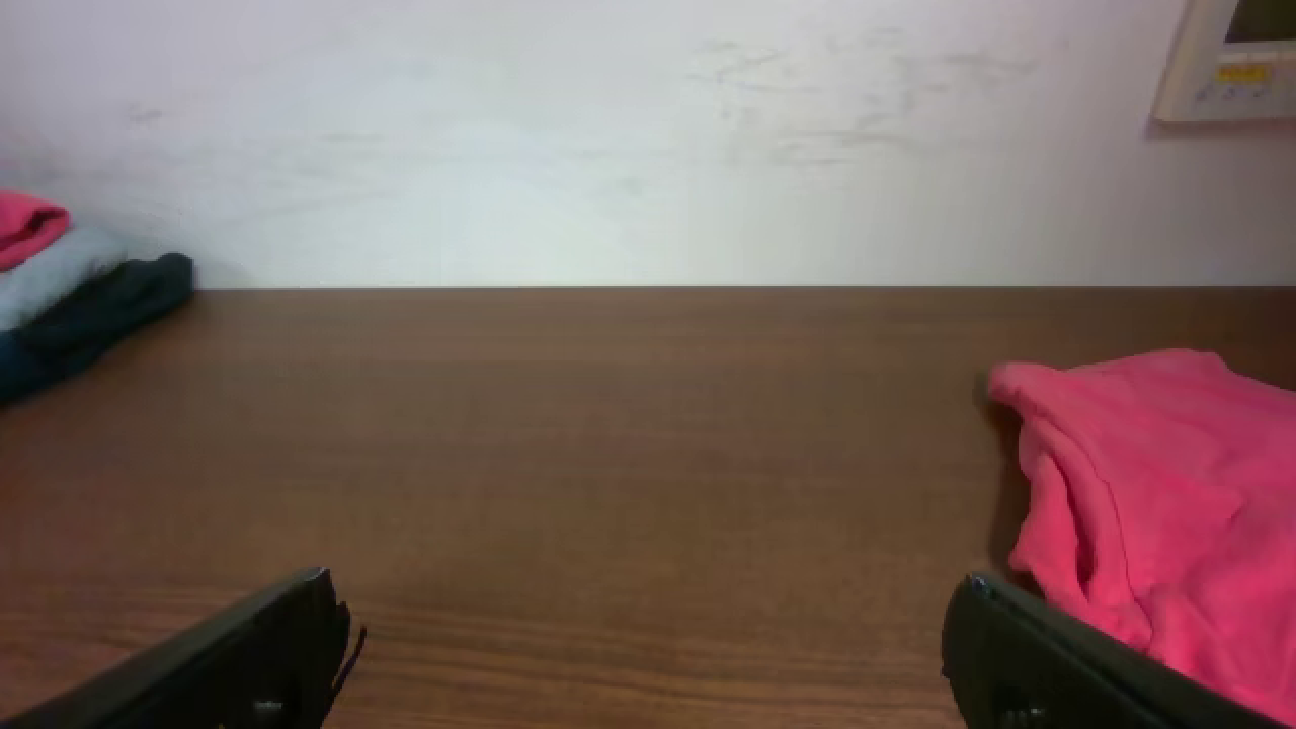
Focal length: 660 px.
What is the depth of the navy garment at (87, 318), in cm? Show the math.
Real span ≈ 5.4 cm
Endpoints: (72, 293), (107, 350)
Apparent span = √((107 − 72)² + (350 − 293)²) = 67 px
Distance from the camera = focal length × real span ÷ apparent span = 660 × 5.4 ÷ 67 = 53.2 cm
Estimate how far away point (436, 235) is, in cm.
63.2
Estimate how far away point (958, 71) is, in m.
0.507
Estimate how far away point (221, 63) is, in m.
0.573
